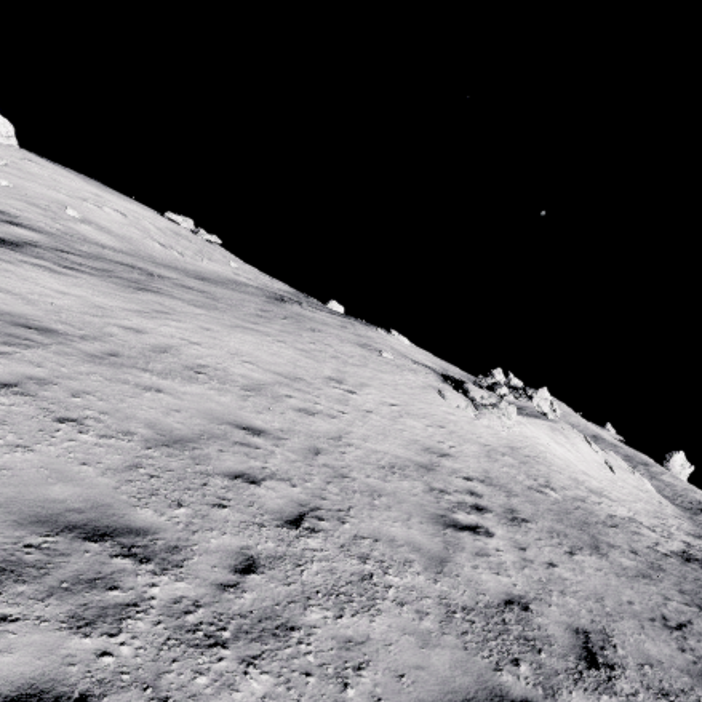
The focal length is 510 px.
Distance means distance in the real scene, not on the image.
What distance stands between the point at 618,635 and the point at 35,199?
22.7 meters

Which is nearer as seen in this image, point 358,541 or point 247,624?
point 247,624

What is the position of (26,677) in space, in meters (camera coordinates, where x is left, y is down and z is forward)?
(1.96, 1.98, 3.52)

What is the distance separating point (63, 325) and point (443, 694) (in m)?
9.02

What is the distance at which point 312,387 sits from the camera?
13322 millimetres

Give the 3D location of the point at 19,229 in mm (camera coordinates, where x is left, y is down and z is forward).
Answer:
(10060, -3801, 16509)

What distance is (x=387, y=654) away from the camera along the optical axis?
5.07 meters

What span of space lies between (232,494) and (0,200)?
55.0 ft

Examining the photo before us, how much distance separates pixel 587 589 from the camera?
8.77 meters

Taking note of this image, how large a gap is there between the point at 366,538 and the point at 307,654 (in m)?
2.61

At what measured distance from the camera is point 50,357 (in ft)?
28.1

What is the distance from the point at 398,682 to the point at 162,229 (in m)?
25.2

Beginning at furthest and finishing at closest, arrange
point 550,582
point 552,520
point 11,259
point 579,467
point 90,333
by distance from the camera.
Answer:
point 579,467
point 11,259
point 552,520
point 90,333
point 550,582

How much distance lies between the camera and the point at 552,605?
759cm

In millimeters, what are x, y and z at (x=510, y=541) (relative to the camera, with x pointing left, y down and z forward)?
(-2977, 3465, 9455)

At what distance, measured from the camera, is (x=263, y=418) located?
10104 millimetres

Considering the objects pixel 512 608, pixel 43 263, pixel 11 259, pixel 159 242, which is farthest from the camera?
pixel 159 242

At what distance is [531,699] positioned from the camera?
5.27m

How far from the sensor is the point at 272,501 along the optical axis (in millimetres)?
7078

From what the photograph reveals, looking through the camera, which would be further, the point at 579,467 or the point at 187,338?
the point at 579,467

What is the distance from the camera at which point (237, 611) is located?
483 centimetres

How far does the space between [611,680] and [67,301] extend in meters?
11.8

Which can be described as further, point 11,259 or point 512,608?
point 11,259
